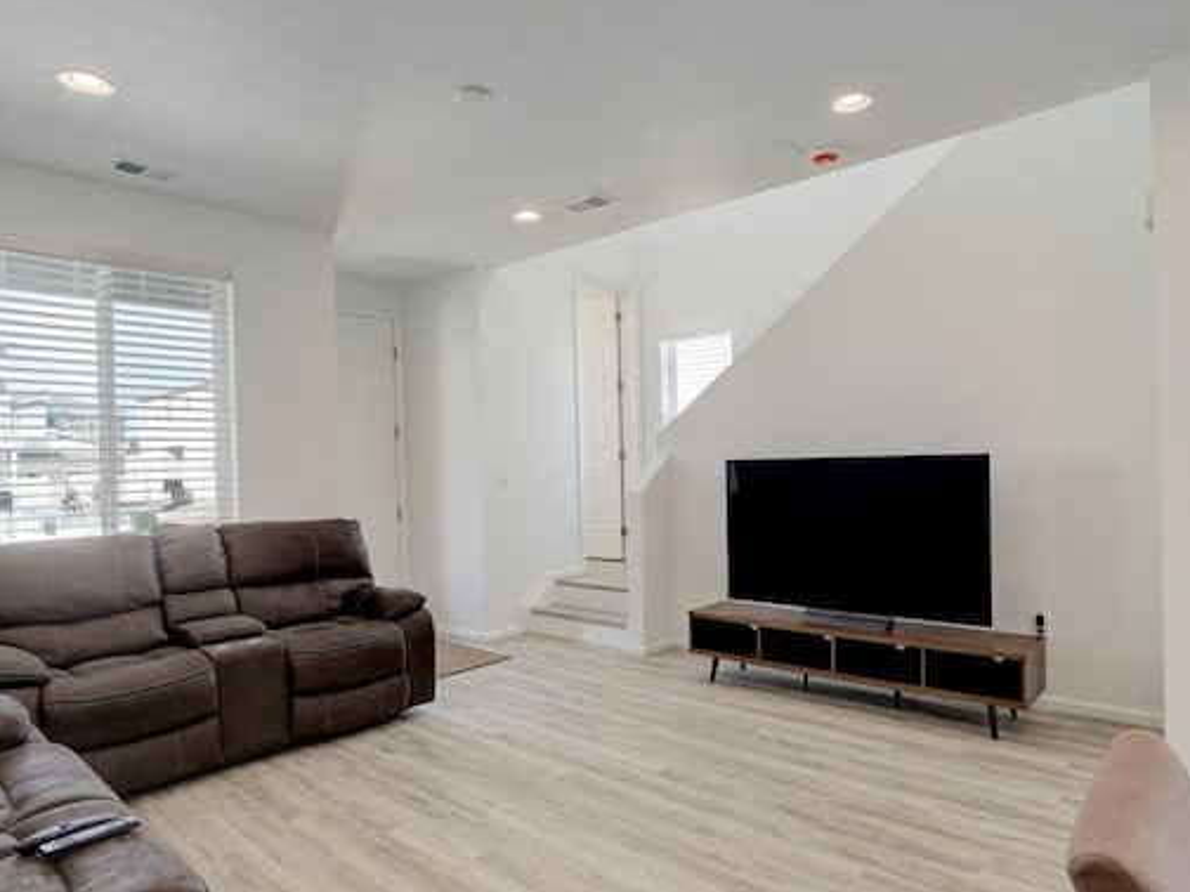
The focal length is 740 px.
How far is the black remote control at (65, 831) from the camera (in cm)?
168.9
